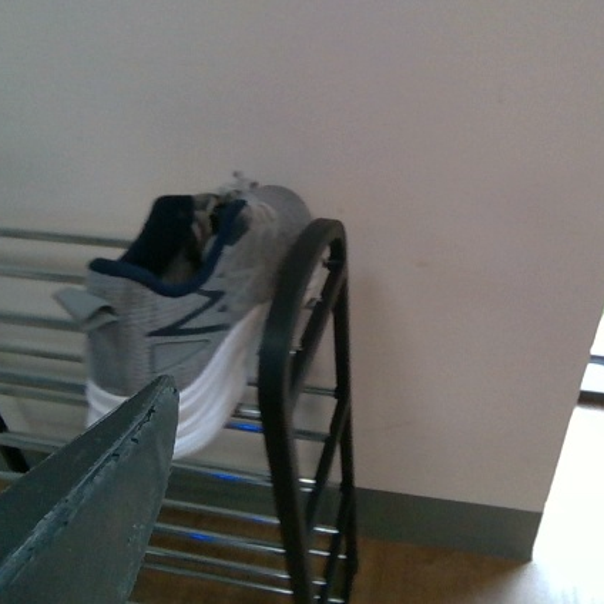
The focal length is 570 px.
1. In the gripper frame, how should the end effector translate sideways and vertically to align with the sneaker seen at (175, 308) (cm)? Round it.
Left 12 centimetres, then down 11 centimetres.
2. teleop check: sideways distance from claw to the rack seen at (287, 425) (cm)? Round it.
Left 5 centimetres.
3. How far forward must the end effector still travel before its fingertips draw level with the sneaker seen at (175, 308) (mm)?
Roughly 189 millimetres.
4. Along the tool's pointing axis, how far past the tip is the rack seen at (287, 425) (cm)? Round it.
Roughly 15 centimetres.
